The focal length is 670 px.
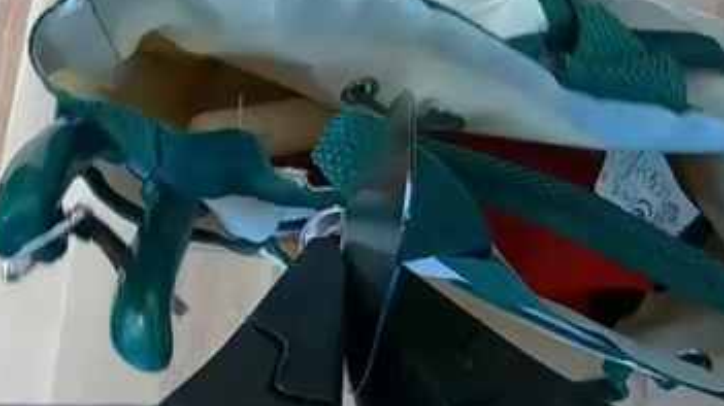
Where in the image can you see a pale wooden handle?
(258, 116)

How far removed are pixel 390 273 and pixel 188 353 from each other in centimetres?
21.9

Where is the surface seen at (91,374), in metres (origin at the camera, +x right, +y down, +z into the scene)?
(-0.116, 0.074, 0.279)

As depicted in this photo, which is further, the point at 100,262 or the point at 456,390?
the point at 100,262

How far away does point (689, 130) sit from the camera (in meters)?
0.152

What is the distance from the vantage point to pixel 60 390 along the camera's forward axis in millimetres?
278

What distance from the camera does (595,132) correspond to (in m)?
0.147

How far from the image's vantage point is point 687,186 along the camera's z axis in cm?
17.4

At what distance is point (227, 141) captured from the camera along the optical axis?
0.419ft

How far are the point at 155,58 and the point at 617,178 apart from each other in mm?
109

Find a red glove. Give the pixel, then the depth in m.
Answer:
(547,246), 0.159 m

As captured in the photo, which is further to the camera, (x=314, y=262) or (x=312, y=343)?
(x=314, y=262)

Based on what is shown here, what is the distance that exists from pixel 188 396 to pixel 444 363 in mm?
25

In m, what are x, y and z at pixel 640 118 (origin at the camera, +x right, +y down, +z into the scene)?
(0.058, -0.018, 0.147)

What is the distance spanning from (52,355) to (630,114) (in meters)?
0.248

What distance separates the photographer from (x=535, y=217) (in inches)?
5.78

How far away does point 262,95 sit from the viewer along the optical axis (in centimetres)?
13.8

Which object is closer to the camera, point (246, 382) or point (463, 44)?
point (246, 382)

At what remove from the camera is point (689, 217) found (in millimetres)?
176
